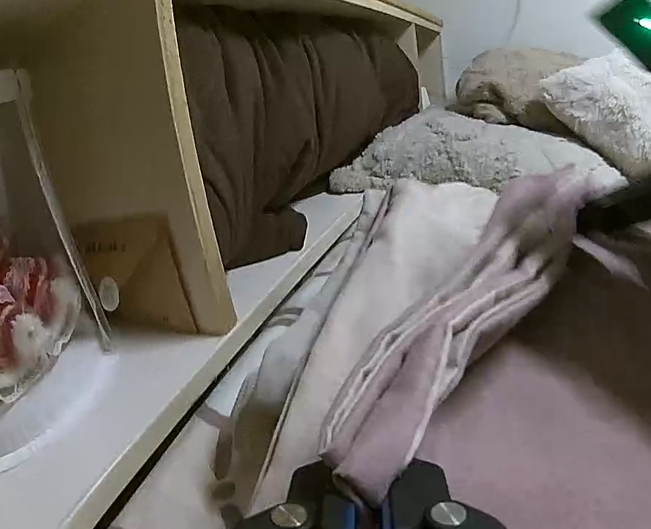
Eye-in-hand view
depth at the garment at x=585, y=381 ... 0.133 meters
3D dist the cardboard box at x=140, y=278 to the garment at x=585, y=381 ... 0.275 meters
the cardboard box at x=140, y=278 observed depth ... 0.295 meters
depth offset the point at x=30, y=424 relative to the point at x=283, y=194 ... -0.215 meters
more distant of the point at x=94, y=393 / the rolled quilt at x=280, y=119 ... the rolled quilt at x=280, y=119
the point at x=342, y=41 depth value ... 0.531 meters
